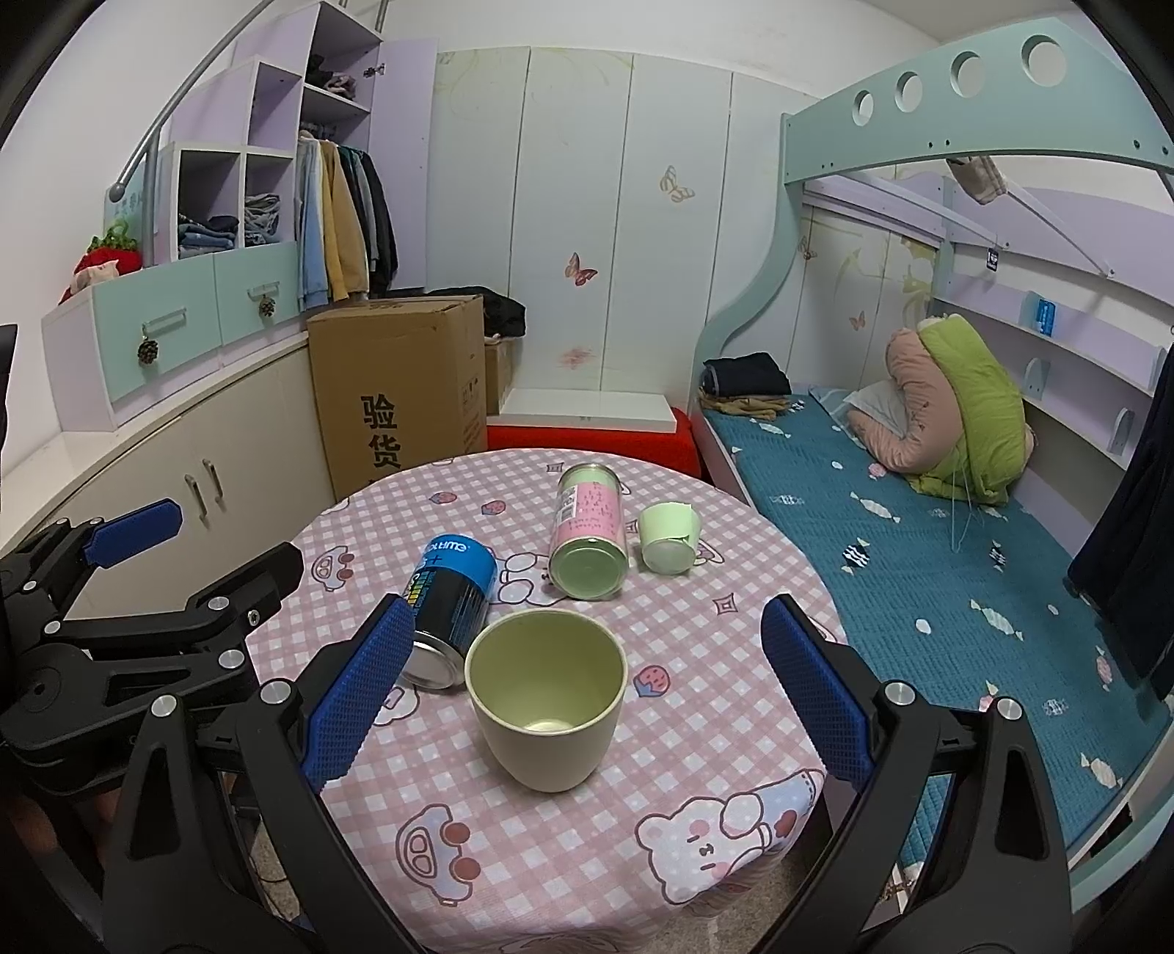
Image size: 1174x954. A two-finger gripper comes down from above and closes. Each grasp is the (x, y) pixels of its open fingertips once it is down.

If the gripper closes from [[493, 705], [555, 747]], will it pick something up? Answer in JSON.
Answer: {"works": false, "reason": "too_narrow"}

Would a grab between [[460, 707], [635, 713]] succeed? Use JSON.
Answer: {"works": true}

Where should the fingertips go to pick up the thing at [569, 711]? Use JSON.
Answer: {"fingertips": [[462, 696], [632, 694]]}

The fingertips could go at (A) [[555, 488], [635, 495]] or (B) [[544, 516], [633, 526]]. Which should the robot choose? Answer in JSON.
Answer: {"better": "B", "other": "off_balance"}

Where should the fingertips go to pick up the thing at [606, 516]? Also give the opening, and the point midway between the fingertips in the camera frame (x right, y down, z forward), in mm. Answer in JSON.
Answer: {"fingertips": [[544, 522], [631, 524]], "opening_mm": 83, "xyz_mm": [0, 48, 426]}

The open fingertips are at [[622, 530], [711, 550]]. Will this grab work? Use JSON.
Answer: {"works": false, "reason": "blocked"}

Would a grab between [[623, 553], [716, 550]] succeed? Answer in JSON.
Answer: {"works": false, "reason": "blocked"}

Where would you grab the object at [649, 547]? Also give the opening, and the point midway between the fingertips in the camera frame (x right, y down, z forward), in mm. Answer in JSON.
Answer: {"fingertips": [[631, 542], [704, 536]], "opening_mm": 74, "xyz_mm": [76, 63, 417]}

